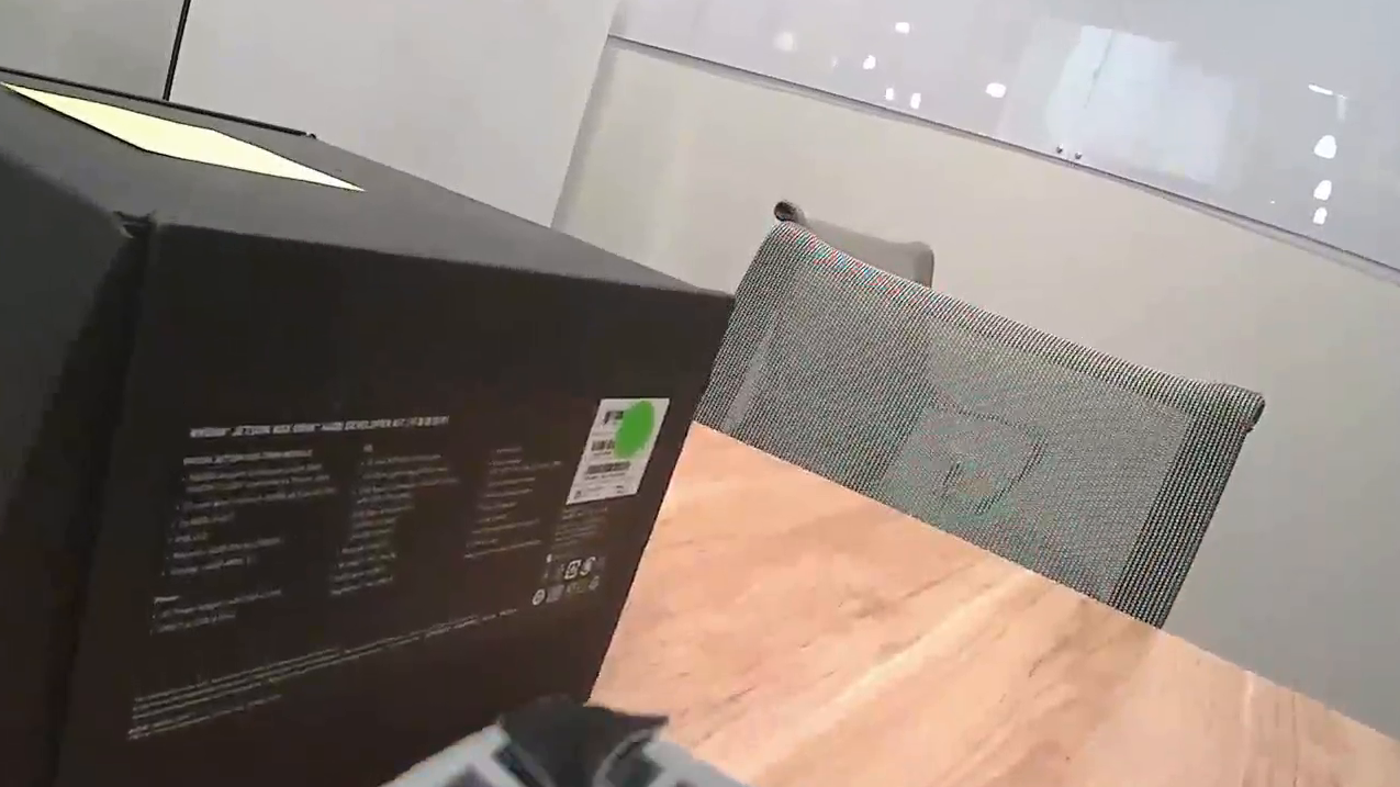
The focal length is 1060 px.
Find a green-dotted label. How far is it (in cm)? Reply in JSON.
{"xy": [626, 431], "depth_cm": 31.6}
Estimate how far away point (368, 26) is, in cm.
222.8
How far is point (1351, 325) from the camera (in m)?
1.980
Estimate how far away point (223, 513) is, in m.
0.206
